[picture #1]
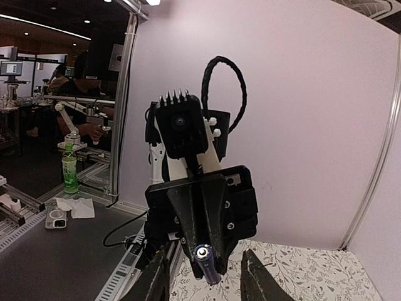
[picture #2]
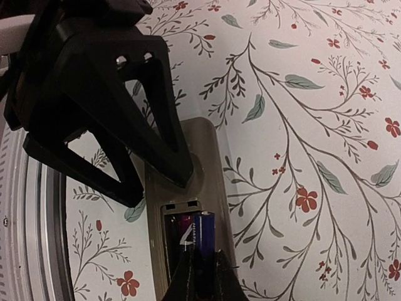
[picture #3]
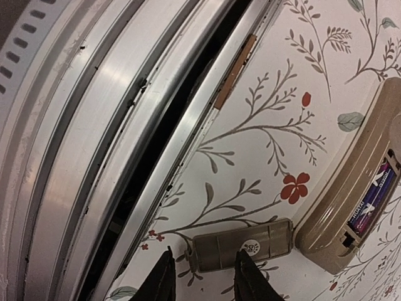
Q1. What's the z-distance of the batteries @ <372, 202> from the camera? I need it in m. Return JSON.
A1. {"estimate_m": 0.092}

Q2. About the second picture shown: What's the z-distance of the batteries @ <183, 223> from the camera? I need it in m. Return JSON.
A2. {"estimate_m": 0.111}

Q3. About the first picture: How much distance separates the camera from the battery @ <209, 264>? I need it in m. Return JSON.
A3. {"estimate_m": 0.107}

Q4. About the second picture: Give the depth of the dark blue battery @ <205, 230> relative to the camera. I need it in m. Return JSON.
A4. {"estimate_m": 0.088}

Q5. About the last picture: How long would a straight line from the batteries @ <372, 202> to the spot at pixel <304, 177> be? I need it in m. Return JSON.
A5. {"estimate_m": 0.046}

